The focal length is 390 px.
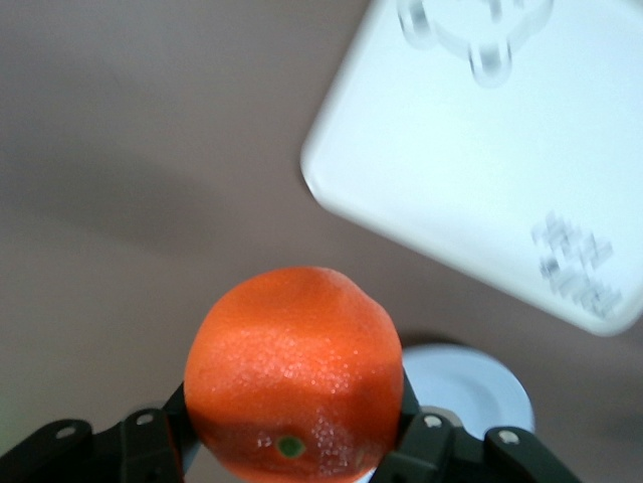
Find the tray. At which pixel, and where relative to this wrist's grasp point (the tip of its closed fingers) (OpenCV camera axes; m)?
(483, 172), offset (0.155, -0.129, 0.188)

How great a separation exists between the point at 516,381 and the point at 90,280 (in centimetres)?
43.4

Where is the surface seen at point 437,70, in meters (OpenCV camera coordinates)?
(0.095, -0.147, 0.326)

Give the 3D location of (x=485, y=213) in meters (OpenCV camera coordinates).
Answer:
(0.151, -0.030, 0.364)

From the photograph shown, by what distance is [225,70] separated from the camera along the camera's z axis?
0.319 meters

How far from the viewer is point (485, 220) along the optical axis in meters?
0.366

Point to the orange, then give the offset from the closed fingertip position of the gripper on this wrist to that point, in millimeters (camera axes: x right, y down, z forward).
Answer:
[293,371], offset (1, -25, -48)

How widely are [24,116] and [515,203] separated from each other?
1.428 ft

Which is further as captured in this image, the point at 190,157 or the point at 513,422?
the point at 513,422

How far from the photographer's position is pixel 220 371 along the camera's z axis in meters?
0.119

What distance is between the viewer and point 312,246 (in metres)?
0.369

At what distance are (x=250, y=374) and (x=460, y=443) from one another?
2.49 inches

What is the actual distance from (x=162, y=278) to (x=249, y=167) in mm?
136

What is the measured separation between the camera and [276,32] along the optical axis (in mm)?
313

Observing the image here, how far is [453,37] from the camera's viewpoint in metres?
0.319

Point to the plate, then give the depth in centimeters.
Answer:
[472,387], 41.1 centimeters

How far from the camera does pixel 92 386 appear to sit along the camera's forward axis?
1.314 ft

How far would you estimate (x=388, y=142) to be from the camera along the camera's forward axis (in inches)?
13.39
